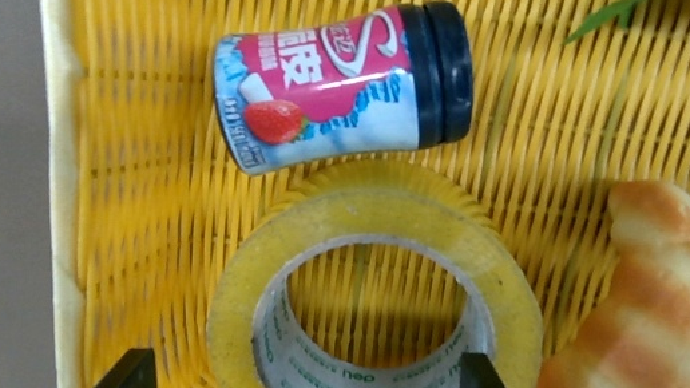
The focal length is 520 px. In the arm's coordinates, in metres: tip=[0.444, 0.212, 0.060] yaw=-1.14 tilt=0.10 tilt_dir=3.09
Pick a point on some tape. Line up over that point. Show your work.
Tape: pixel (373, 324)
Where the gripper would land: (327, 285)
Gap right in the picture ≈ 0.020 m
Gap up in the picture ≈ -0.018 m
Picture right, in the arm's axes = (cos(yaw), sin(yaw)) = (cos(-1.14), sin(-1.14)) = (0.418, -0.909)
Picture up, in the arm's axes = (-sin(yaw), cos(yaw)) = (0.909, 0.418)
Move = gap right × picture right + gap up × picture up = 0.020 × (0.418, -0.909) + (-0.018) × (0.909, 0.418) = (-0.008, -0.026) m
Goal = tip + move = (0.444, 0.212) + (-0.008, -0.026) = (0.436, 0.186) m
Length of the move = √((-0.008)² + (-0.026)²) = 0.027 m
Already lined up (within 0.02 m)? 0.027 ≥ 0.02, so no
